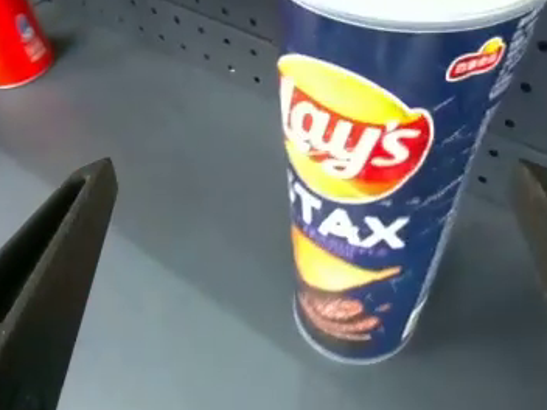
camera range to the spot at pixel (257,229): 31 centimetres.
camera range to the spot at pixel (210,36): 39 centimetres.
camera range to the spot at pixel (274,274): 29 centimetres.
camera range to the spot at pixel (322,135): 13 centimetres.
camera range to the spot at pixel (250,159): 35 centimetres.
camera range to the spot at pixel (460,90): 11 centimetres.
